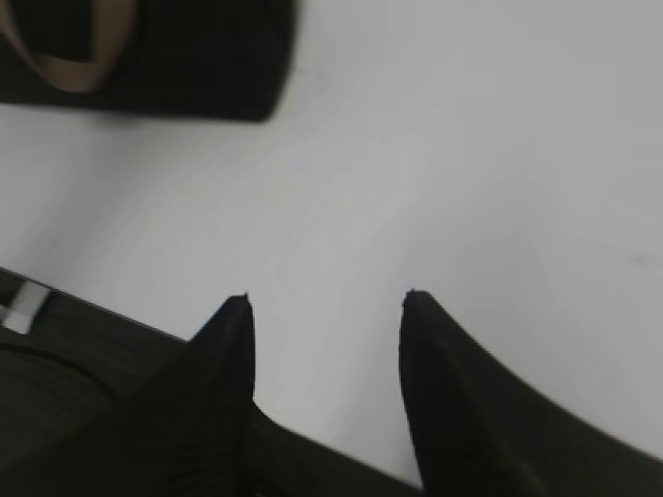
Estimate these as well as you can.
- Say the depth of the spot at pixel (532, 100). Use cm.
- 37.6 cm
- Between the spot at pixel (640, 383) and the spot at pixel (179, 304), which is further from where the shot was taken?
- the spot at pixel (179, 304)
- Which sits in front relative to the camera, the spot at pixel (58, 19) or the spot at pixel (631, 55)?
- the spot at pixel (58, 19)
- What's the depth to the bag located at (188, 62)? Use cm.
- 34.8 cm
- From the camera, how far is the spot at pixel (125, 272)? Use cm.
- 34.4 cm
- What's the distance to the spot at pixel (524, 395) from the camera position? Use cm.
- 7.9 cm
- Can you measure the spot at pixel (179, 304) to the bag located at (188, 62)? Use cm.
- 16.4 cm
